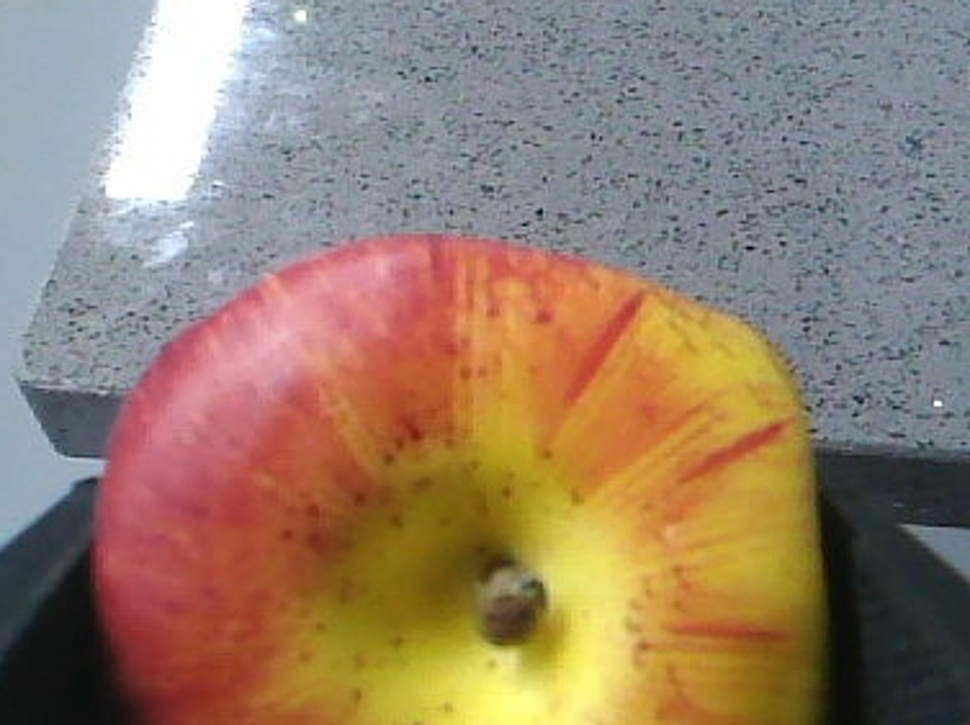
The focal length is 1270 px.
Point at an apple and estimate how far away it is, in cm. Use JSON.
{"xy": [461, 564], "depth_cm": 10.0}
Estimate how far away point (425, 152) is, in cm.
40.4
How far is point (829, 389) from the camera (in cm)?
34.4
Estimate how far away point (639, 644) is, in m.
0.098
